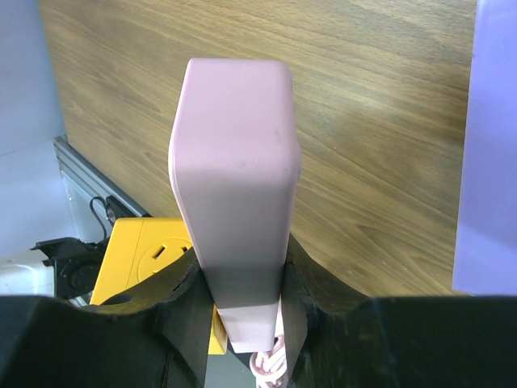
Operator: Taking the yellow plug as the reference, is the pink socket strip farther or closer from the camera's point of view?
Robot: Closer.
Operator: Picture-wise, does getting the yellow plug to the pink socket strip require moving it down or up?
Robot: Up.
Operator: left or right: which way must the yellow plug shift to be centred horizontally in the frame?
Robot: Right.
